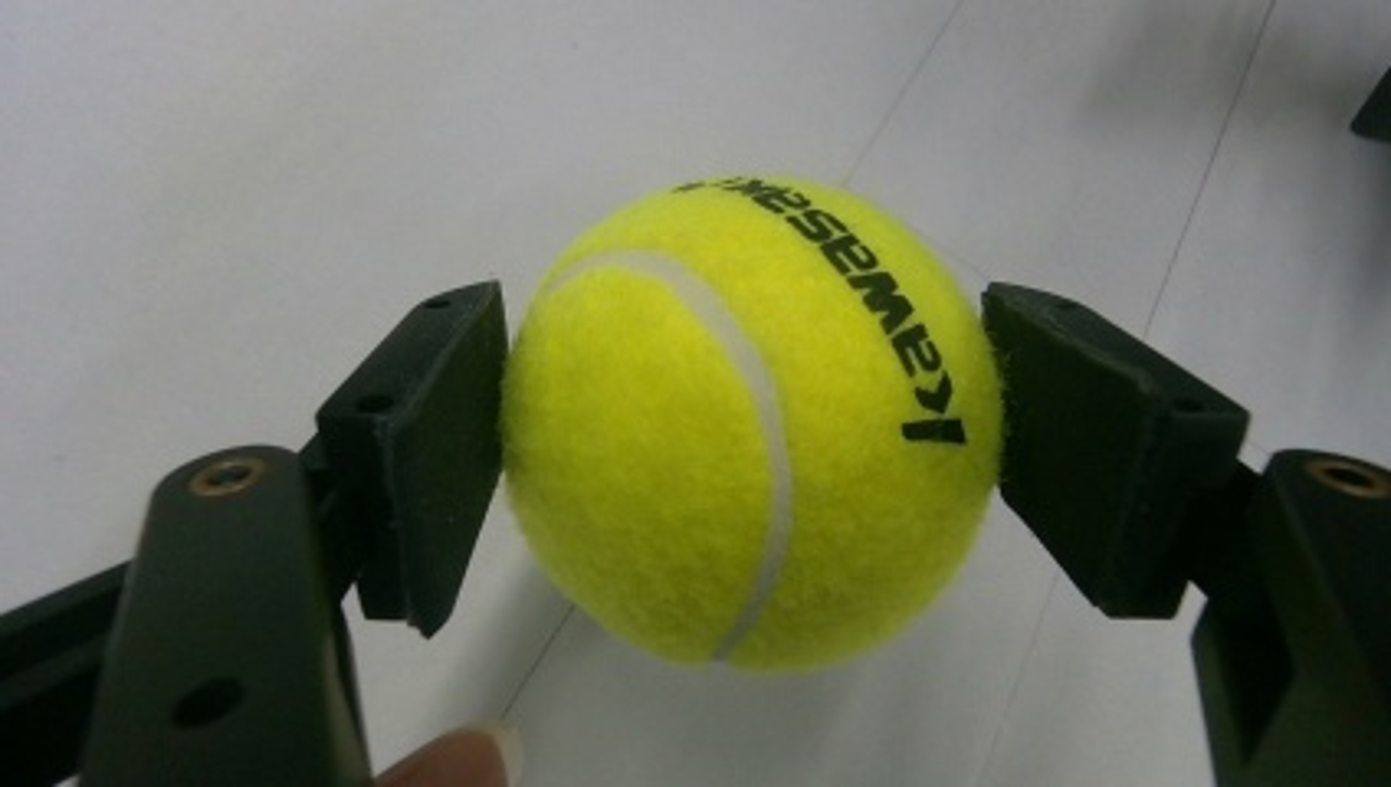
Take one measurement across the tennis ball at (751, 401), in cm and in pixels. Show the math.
True size ≈ 5.3 cm
Edges: (751, 178), (751, 667)
Apparent size = 667 - 178 = 489 px
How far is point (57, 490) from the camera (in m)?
0.134
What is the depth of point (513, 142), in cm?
17.9
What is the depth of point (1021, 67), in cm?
22.5
